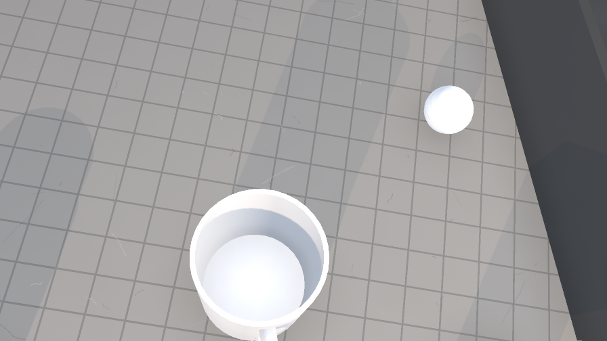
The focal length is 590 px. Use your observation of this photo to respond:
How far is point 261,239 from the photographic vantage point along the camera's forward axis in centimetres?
44.4

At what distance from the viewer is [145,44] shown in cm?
49.6

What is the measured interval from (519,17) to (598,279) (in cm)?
22.0

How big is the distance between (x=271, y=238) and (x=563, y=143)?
0.232 m

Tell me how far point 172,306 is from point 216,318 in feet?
0.251

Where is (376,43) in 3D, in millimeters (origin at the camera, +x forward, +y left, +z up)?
(522, -65, 113)

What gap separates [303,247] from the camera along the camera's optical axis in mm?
407

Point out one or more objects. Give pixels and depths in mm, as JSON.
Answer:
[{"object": "ball", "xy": [448, 109], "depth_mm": 464}]

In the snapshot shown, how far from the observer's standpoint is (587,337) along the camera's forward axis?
1.430ft

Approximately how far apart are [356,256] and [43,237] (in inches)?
9.21

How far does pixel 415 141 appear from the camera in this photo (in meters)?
0.492

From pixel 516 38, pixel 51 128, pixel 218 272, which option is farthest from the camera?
pixel 516 38

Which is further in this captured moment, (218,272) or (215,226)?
(218,272)

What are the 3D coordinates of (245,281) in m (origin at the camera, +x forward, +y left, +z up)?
(0.432, 0.043, -0.082)

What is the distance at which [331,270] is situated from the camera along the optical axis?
1.464 feet

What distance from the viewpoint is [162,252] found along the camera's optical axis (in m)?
0.437

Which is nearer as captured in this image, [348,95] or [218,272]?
[218,272]

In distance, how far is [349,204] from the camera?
18.36 inches
